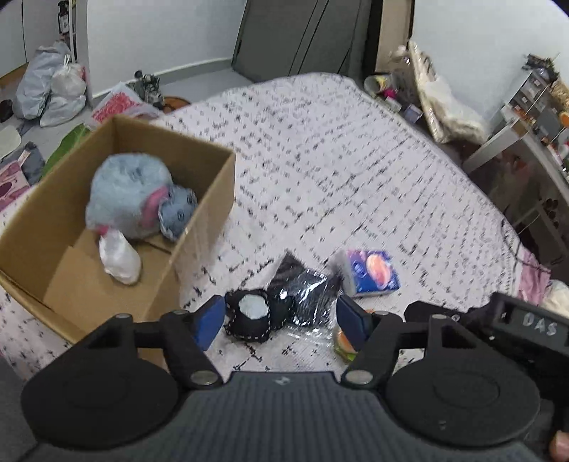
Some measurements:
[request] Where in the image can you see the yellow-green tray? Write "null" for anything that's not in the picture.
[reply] null
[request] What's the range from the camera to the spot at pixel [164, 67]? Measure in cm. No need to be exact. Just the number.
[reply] 107
